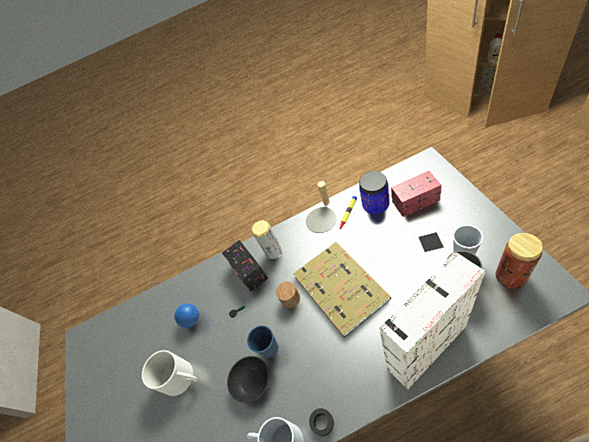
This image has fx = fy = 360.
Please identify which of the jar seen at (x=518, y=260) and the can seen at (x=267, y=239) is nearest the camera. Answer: the jar
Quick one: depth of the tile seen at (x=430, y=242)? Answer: 99.2 cm
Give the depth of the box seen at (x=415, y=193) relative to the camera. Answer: 101.4 cm
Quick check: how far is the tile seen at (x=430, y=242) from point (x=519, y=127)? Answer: 154.3 cm
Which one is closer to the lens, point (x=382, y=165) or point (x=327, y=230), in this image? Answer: point (x=327, y=230)
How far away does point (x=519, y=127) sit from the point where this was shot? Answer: 207.9 cm
